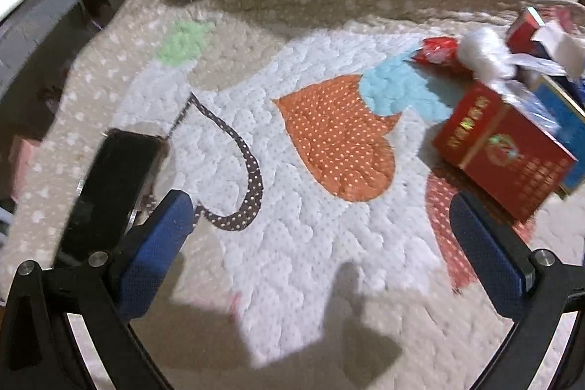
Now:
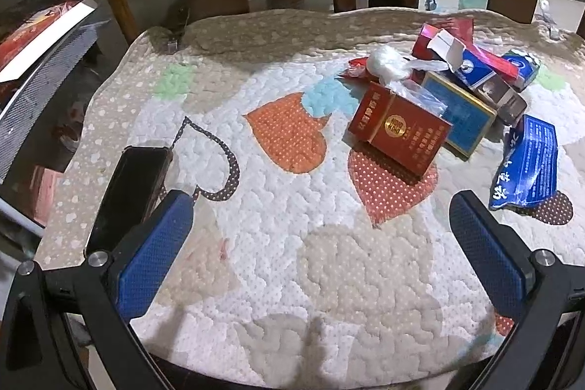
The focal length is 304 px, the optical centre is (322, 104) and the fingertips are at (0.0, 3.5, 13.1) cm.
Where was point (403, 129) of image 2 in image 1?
[513, 156]
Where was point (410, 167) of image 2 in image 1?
[511, 209]
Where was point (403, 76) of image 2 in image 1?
[508, 75]
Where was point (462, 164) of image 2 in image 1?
[559, 203]
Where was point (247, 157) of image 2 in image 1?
[276, 167]
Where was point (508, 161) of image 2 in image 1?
out of view
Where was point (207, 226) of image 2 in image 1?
[210, 268]
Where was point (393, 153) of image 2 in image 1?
[491, 187]
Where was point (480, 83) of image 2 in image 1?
out of view
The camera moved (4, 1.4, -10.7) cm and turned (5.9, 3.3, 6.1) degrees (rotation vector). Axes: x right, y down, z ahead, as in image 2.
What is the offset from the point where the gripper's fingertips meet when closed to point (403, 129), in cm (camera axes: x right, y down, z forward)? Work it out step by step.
Same point in image 1: (513, 156)
Lens distortion: too large to triangulate
Estimated depth ≈ 27.4 cm
Right of the camera ≈ 7.6 cm
Down from the camera ≈ 2.3 cm
Offset = (right, down, depth) - fingertips = (7.6, 2.3, 27.4) - (0.0, 3.5, 13.1) = (7.6, -1.2, 14.3) cm
Between the fingers? no
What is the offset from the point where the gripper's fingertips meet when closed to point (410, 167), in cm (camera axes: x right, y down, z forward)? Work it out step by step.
Same point in image 1: (511, 209)
Lens distortion: too large to triangulate
Estimated depth ≈ 26.9 cm
Right of the camera ≈ 8.2 cm
Down from the camera ≈ 5.8 cm
Offset = (right, down, depth) - fingertips = (8.2, 5.8, 26.9) - (0.0, 3.5, 13.1) = (8.2, 2.3, 13.8) cm
Between the fingers? no
